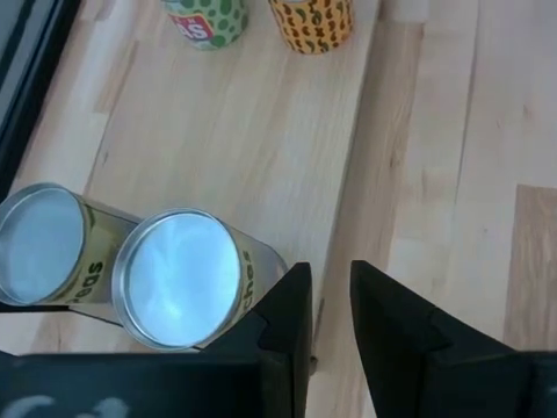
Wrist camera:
For this image, is the spot at (x=308, y=115) less than 14 centimeters away from the camera? (yes/no)
No

What's the range from the camera to the spot at (x=493, y=279), in cm?
Approx. 26.9 centimeters

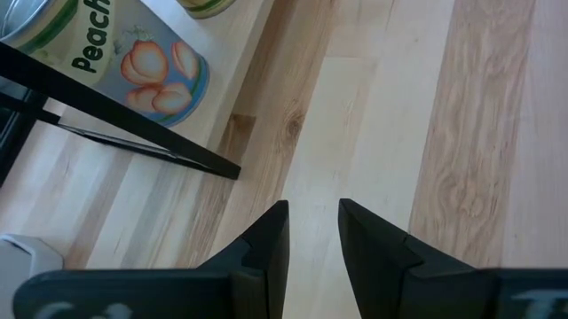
For this image, is the spot at (x=489, y=245) less than 30 centimeters away from the camera? (yes/no)
Yes

What's the range from the camera to the spot at (x=124, y=19), in cm?
Approx. 15.1 centimeters

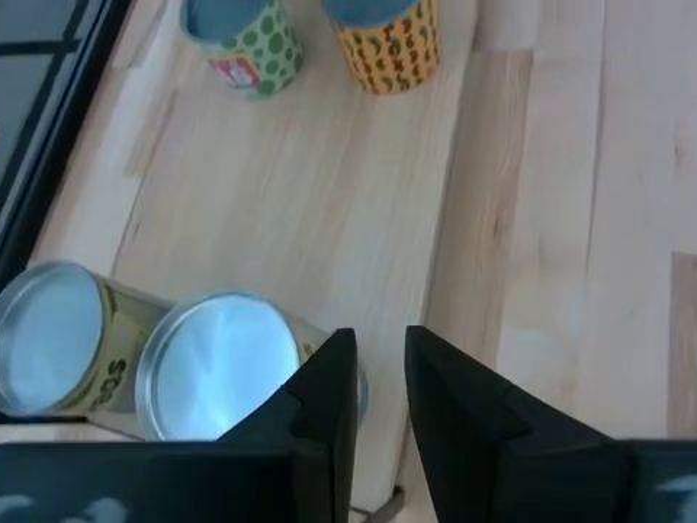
For this image, is the spot at (x=238, y=456) less than 5 centimeters away from the camera? (yes/no)
Yes

What's the range from the camera to the spot at (x=343, y=430), in cm?
Approx. 6.7 centimeters

